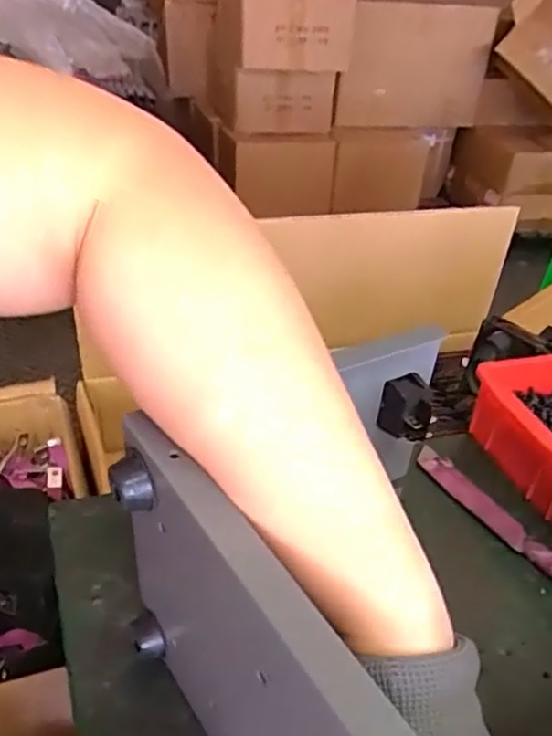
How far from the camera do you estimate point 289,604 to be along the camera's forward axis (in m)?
0.198

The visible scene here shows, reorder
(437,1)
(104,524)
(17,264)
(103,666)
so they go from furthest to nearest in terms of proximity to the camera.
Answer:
(437,1) → (104,524) → (103,666) → (17,264)

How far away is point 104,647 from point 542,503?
305 mm

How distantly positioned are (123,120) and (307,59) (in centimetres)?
219.0

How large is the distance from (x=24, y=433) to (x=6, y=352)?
3.914ft

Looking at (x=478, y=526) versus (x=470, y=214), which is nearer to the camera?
(x=478, y=526)

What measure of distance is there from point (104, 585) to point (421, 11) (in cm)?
242.6

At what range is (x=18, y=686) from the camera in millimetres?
457

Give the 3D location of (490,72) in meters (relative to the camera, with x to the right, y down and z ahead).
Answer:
(0.785, -1.049, 2.593)

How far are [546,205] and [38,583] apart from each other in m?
2.485

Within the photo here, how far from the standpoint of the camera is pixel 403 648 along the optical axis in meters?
0.202

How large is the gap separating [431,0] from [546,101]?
0.593 meters

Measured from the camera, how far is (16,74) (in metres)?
0.237

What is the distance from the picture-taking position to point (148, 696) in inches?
12.49

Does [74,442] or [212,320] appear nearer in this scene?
[212,320]

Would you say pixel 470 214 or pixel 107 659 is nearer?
pixel 107 659

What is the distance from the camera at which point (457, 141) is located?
109.11 inches

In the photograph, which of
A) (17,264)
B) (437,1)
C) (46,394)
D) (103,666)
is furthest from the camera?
(437,1)

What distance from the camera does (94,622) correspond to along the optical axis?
0.355 m

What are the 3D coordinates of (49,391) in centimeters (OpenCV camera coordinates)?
(-26.2, 3.2, 77.6)

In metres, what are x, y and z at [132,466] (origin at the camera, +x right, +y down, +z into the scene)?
(-0.057, 0.040, 0.261)

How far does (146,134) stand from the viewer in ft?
0.829

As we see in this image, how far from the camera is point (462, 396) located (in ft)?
2.613
